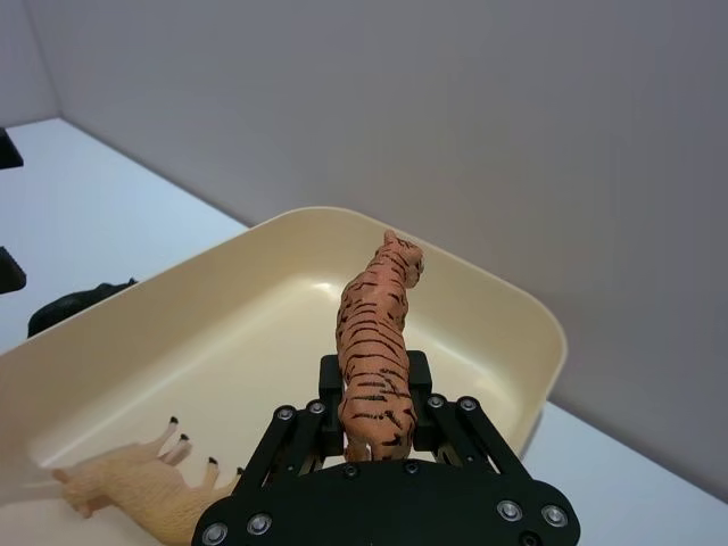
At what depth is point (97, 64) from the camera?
547 millimetres

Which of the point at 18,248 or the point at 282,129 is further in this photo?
the point at 18,248

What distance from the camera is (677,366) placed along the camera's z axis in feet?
0.89

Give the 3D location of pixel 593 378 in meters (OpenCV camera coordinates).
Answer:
(0.163, 0.074, 0.315)

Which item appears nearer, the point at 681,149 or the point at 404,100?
the point at 681,149

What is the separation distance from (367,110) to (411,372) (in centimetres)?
23.0

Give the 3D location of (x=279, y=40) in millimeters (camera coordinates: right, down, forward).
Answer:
(-65, -183, 348)

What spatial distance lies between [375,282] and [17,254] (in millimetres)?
441

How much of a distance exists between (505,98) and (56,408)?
0.33 metres

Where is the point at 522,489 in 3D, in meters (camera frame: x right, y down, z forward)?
(0.040, 0.054, 0.110)

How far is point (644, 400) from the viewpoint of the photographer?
0.30 metres

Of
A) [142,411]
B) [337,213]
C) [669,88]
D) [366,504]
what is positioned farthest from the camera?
[337,213]

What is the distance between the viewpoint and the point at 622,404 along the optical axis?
1.016 feet

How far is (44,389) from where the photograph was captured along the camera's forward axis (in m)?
0.27

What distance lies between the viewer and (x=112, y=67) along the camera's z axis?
530 mm

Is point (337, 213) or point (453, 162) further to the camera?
point (337, 213)

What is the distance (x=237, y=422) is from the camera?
308 mm

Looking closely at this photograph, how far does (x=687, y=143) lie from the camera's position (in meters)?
0.21

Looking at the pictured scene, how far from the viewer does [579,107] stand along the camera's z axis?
0.781 feet

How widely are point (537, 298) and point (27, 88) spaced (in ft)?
2.45

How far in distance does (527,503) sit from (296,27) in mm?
341

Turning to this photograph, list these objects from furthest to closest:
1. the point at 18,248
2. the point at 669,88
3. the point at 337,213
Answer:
1. the point at 18,248
2. the point at 337,213
3. the point at 669,88

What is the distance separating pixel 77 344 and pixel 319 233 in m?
0.20
